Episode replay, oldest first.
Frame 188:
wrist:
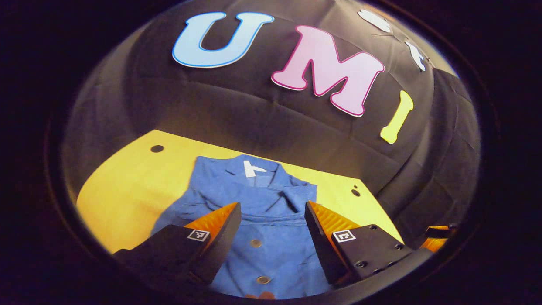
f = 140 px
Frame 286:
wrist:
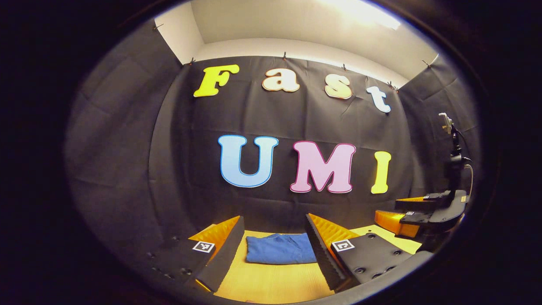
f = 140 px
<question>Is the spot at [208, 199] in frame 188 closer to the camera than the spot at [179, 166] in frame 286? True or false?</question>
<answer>True.</answer>
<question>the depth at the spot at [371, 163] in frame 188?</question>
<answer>60.5 cm.</answer>
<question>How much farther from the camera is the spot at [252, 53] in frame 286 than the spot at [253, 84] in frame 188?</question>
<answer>47.3 cm.</answer>
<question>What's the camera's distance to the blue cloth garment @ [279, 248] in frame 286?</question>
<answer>49.0 cm.</answer>
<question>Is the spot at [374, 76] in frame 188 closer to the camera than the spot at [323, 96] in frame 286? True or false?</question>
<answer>True.</answer>
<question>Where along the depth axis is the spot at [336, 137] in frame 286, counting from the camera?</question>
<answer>73.8 cm.</answer>
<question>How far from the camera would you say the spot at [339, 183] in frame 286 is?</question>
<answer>69.9 cm.</answer>
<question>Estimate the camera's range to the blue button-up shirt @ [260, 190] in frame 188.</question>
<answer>39.0 cm.</answer>
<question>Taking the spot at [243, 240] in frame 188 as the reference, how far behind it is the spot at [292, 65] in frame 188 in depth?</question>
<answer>11.2 cm.</answer>
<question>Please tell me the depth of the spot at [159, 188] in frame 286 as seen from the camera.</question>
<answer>61.9 cm.</answer>
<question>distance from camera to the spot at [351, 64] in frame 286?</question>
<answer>82.4 cm.</answer>
